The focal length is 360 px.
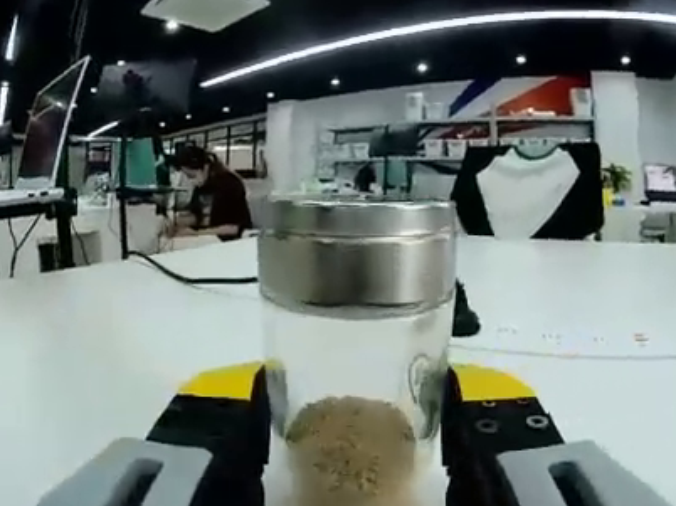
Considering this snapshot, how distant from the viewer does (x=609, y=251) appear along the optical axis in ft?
1.865

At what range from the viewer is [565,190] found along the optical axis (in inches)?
30.06

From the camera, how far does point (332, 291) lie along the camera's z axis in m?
0.078

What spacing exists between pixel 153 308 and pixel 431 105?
17.977 ft

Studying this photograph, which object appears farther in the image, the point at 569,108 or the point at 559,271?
the point at 569,108

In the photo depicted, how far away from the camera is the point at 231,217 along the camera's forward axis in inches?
85.38

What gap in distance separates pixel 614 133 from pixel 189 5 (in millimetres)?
5206

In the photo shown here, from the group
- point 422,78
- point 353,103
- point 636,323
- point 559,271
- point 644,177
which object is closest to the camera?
point 636,323

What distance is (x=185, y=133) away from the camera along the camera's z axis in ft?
19.111

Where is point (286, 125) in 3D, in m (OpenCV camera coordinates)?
(-0.860, -2.076, 5.489)

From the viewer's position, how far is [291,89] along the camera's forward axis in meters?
5.629

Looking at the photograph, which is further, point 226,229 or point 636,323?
point 226,229

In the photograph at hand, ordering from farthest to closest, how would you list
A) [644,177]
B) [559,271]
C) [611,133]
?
[611,133] > [644,177] > [559,271]

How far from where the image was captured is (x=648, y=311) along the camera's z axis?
26.4 centimetres

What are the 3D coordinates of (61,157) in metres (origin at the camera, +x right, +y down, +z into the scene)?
(-0.472, -0.141, 0.447)

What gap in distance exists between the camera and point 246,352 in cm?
26.4

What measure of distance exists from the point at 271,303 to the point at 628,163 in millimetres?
5117

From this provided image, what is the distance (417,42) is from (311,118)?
2.150m

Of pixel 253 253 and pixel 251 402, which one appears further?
pixel 253 253

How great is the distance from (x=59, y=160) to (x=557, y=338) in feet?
2.356

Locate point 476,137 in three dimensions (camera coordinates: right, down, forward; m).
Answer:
(2.010, -1.648, 4.640)

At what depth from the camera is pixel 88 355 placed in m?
0.224

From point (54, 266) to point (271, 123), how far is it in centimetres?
454.1
